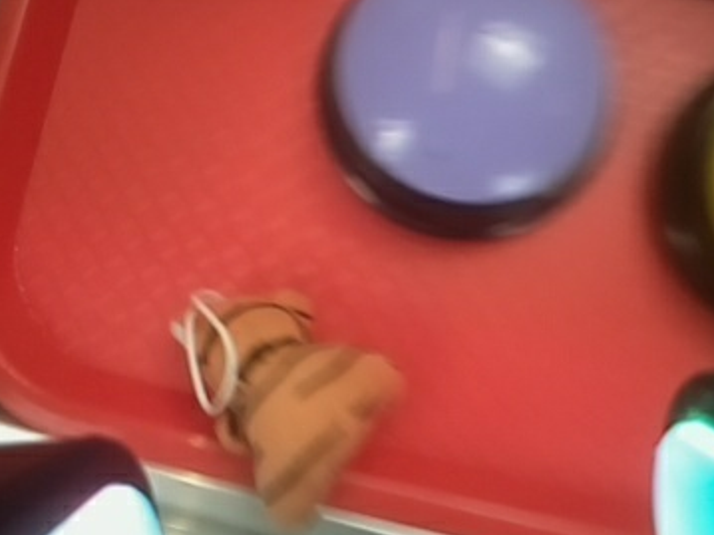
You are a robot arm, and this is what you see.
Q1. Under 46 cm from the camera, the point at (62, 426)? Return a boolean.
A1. true

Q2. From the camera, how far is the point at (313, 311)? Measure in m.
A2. 0.197 m

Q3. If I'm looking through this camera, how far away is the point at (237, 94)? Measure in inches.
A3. 8.0 in

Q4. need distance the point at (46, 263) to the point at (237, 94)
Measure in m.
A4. 0.078 m

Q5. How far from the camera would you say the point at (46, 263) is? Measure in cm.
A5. 20.5 cm

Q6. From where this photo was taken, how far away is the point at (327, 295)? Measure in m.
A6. 0.199 m

